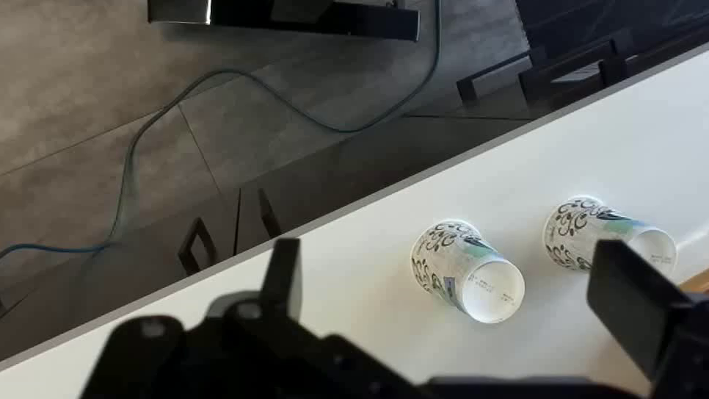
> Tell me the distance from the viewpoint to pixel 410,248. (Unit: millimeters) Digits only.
590
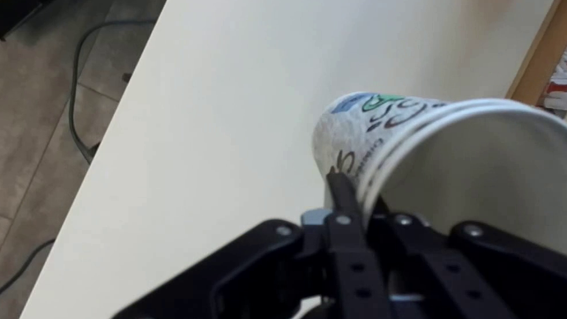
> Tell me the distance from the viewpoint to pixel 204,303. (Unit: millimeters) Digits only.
91
